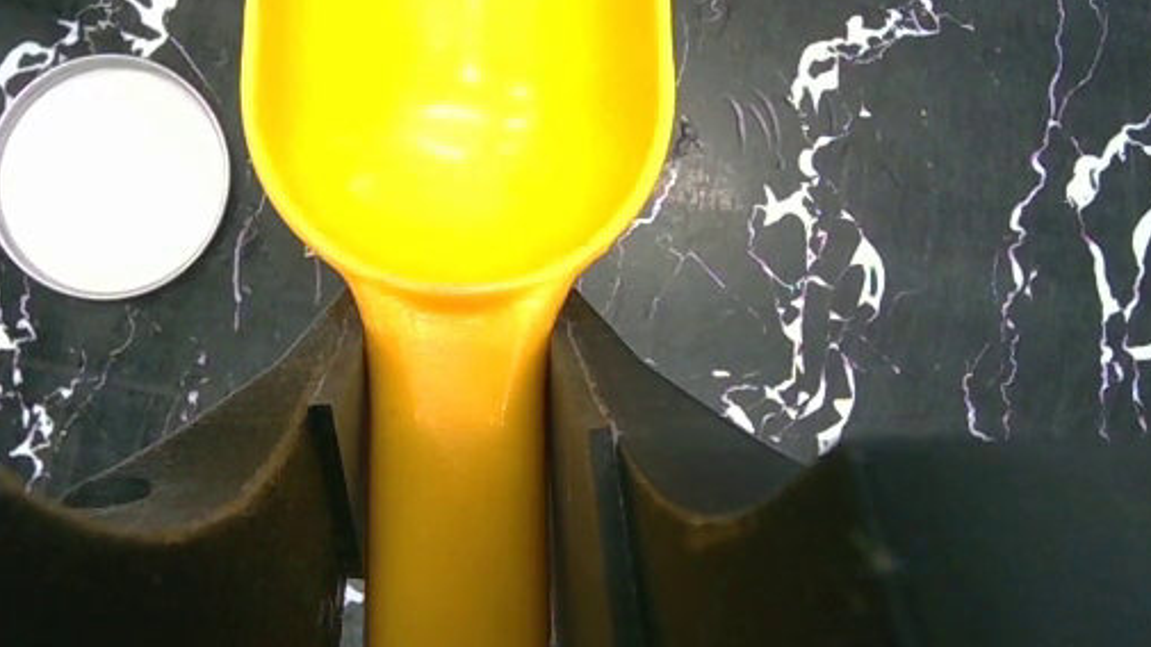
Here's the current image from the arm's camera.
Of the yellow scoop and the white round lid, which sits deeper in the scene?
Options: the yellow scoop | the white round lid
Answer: the white round lid
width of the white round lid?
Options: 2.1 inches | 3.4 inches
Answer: 3.4 inches
